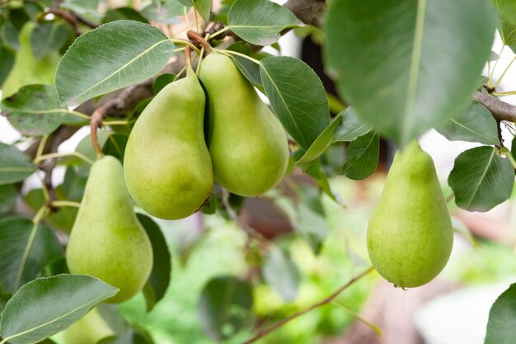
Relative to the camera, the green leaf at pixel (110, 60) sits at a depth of 66.2 cm.
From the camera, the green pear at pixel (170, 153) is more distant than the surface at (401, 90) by 16.7 cm.
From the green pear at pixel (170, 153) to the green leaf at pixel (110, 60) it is 7.4 cm.
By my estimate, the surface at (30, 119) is 83.8 cm from the camera.
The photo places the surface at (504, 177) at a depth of 71.7 cm.
